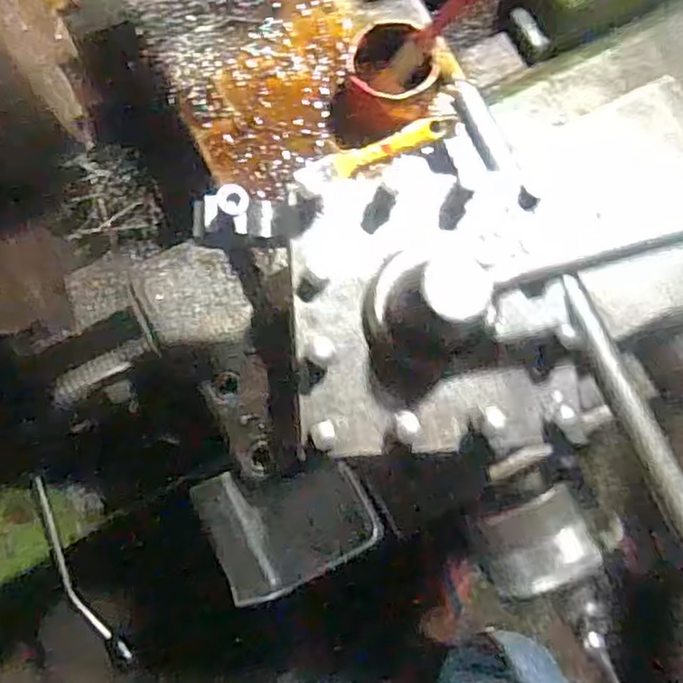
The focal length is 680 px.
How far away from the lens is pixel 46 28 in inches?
15.00

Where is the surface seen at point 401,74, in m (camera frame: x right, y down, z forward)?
(0.043, -0.193, 0.473)

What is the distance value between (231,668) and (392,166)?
1.228 m

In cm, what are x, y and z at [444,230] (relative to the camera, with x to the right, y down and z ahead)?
(5.3, -5.7, 34.5)

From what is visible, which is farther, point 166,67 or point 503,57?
point 503,57

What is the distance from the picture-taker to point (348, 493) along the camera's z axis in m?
0.550

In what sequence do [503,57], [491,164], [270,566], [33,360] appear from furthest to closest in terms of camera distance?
[33,360], [503,57], [270,566], [491,164]

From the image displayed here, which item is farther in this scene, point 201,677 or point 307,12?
point 201,677

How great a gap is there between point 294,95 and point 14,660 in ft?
4.277

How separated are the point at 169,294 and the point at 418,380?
0.275m

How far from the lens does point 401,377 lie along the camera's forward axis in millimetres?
339

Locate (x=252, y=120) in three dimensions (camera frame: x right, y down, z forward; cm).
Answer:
(-6.9, -17.2, 51.1)

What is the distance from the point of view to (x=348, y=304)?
0.340m

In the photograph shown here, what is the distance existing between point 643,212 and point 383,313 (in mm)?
227

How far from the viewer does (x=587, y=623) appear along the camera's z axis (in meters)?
0.526

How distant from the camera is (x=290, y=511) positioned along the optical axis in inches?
21.86

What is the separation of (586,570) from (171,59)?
48.1 centimetres

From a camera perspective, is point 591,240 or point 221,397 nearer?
point 591,240

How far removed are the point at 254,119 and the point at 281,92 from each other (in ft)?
0.102

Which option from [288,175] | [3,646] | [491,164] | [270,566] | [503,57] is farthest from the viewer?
[3,646]

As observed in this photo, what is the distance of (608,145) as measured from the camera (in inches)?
18.69

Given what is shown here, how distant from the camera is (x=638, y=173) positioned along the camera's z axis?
463 millimetres

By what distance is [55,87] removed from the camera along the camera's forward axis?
39.2 centimetres
